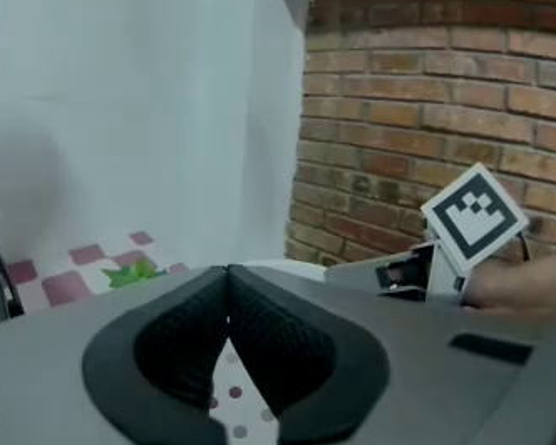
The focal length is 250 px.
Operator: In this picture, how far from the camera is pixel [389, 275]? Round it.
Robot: Approx. 0.23 meters.
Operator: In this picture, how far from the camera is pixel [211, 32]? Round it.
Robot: Approx. 0.47 meters.
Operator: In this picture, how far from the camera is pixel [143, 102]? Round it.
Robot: Approx. 0.43 meters.
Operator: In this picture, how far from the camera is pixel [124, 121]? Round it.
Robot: Approx. 0.41 meters.
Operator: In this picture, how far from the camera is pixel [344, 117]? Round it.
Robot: Approx. 0.58 meters.
